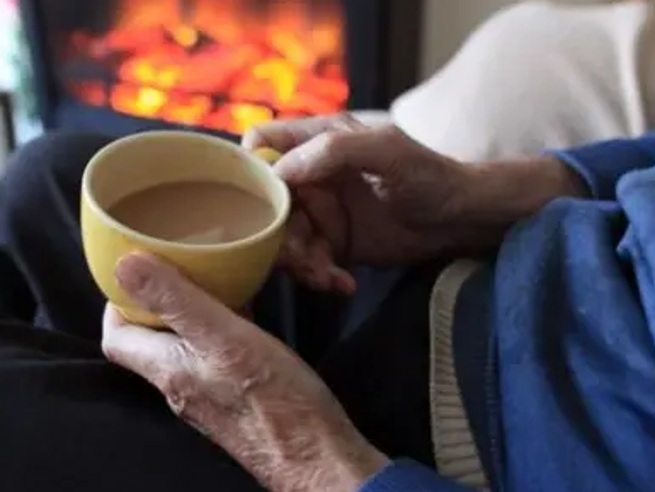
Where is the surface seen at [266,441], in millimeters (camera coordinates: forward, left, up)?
(702, 37, -118)

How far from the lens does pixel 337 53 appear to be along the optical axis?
5.28 feet

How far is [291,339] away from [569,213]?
292 mm

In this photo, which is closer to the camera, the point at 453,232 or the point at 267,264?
the point at 267,264

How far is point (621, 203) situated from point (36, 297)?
47 cm

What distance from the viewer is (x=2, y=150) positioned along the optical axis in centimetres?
171

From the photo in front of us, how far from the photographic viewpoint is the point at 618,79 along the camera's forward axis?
1.15 meters

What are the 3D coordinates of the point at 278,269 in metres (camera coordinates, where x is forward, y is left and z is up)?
(0.91, 0.04, -0.02)

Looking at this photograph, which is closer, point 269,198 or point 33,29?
point 269,198

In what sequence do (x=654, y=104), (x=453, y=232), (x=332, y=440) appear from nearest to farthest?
(x=332, y=440), (x=453, y=232), (x=654, y=104)

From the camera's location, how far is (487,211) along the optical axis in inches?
35.8

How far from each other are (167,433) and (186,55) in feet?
3.70

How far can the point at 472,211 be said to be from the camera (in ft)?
2.97

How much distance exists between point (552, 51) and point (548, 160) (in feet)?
0.89

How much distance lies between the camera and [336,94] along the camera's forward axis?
5.38ft

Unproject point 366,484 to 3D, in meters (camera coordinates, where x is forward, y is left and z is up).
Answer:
(0.65, -0.02, -0.13)

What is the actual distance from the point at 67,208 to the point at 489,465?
1.36 ft

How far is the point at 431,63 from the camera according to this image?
1644 millimetres

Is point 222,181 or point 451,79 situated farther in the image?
point 451,79

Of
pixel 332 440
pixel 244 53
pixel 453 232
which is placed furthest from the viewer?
pixel 244 53

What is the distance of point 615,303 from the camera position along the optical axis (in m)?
0.71

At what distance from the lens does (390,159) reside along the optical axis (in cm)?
85

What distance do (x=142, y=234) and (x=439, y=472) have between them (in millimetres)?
236
